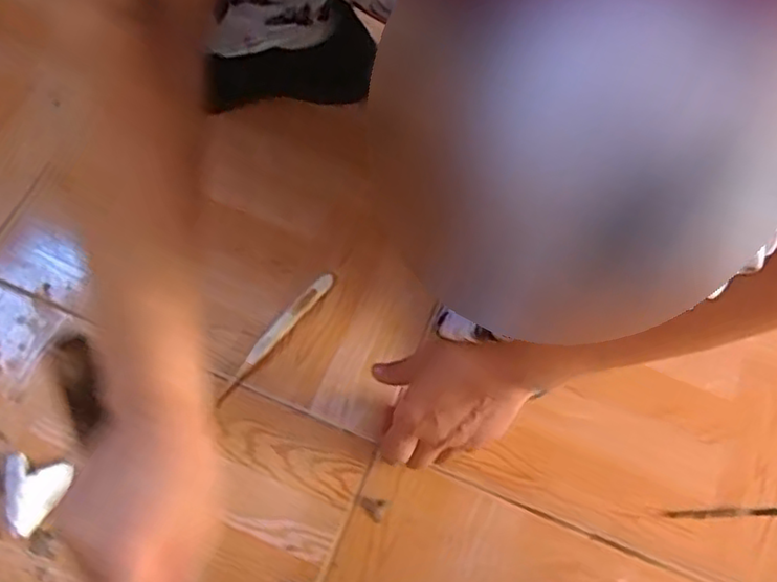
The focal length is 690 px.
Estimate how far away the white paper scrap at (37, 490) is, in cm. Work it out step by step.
Edge pixels: (21, 453), (21, 538)
Actual span ≈ 6.6 cm
Span in pixels = 538 - 453 = 85 px
Depth = focal length · actual span / span in pixels = 690 · 6.6 / 85 = 53.6 cm
